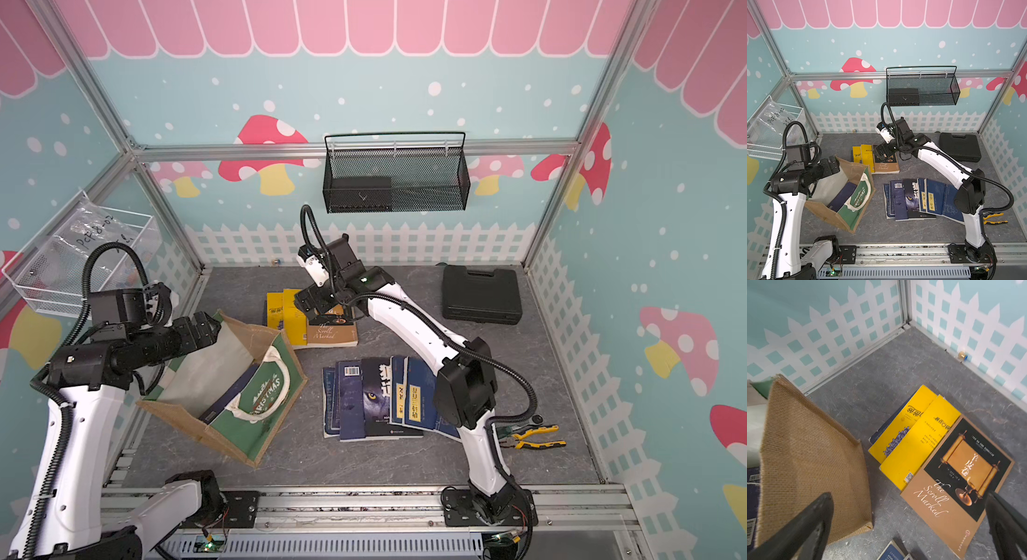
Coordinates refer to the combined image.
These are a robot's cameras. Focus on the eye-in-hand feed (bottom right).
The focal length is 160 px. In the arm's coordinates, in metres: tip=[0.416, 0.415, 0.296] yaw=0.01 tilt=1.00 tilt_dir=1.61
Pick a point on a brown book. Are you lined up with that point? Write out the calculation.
Brown book: pixel (954, 481)
Going straight down, the gripper lands at: (916, 512)
Gap right in the image ≈ 0.077 m
Gap up in the image ≈ 0.052 m
Image right, in the arm's axes = (cos(yaw), sin(yaw)) = (cos(0.01), sin(0.01)) = (1.000, 0.010)
Image up, in the arm's axes = (-sin(yaw), cos(yaw)) = (-0.010, 1.000)
Move = gap right × image right + gap up × image up = 0.077 × (1.000, 0.010) + 0.052 × (-0.010, 1.000) = (0.076, 0.053) m
Target = tip + move = (0.416, 0.415) + (0.076, 0.053) = (0.492, 0.468) m
Length of the move = √(0.076² + 0.053²) = 0.093 m
Lined up (within 0.02 m)? 0.093 ≥ 0.02, so no
